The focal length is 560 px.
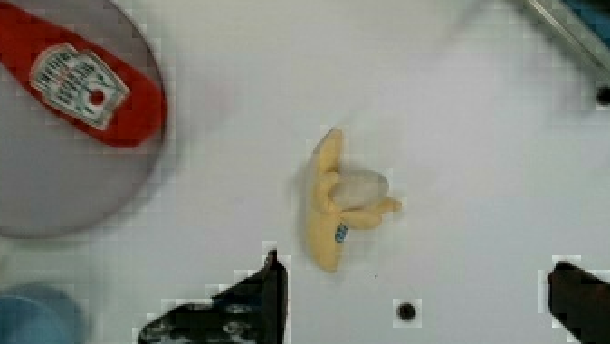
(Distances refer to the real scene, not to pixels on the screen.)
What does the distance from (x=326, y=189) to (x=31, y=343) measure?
0.306m

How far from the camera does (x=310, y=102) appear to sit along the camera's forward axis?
53.2cm

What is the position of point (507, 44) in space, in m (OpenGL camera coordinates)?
(0.191, 0.120, -0.527)

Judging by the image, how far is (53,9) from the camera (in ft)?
1.605

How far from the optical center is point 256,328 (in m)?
0.113

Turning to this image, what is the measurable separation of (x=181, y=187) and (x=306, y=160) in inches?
4.78

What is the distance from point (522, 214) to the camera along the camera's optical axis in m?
0.513

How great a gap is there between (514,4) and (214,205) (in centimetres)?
34.2

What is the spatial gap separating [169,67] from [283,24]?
0.377 ft

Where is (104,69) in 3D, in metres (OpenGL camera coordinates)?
(-0.168, 0.086, -0.470)

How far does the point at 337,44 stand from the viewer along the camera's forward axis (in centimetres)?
53.0

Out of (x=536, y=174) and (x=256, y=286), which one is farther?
(x=536, y=174)

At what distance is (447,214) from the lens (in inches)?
20.35

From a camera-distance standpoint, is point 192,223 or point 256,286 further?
point 192,223

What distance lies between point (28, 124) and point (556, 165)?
48.2 cm

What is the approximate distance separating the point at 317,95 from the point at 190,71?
0.121 metres

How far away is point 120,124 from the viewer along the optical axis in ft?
1.559

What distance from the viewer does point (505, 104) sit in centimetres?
52.3

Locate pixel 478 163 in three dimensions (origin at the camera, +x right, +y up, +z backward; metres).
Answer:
(0.162, 0.008, -0.519)

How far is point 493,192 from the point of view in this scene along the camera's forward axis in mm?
516
